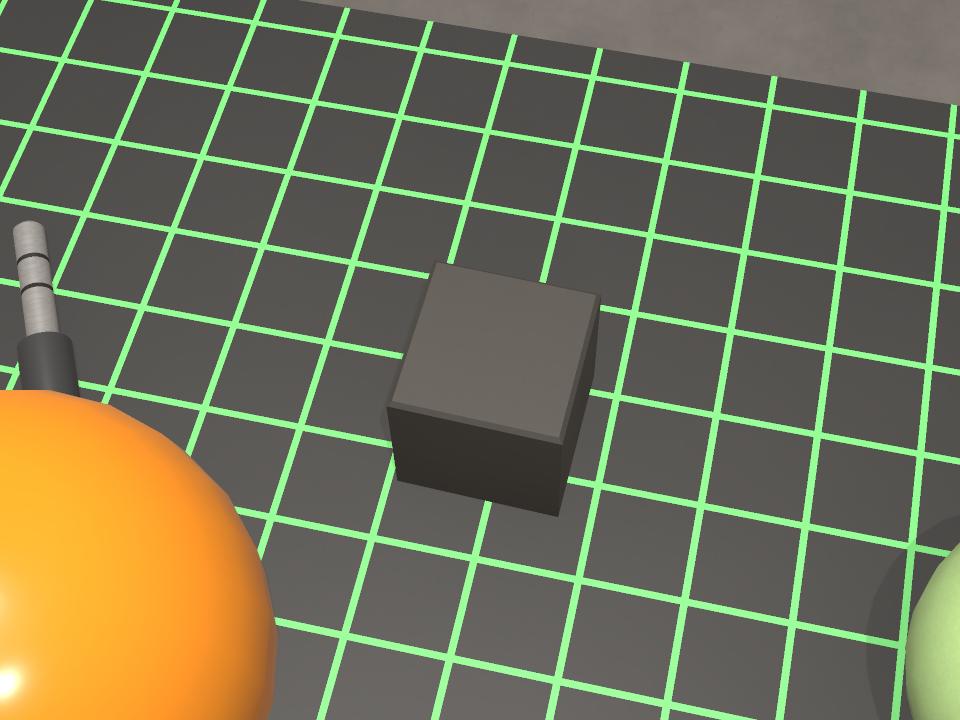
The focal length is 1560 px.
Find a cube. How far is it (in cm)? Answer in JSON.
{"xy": [494, 387], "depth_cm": 27.3}
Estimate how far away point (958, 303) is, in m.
0.32
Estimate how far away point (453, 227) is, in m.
0.33
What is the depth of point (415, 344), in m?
0.28
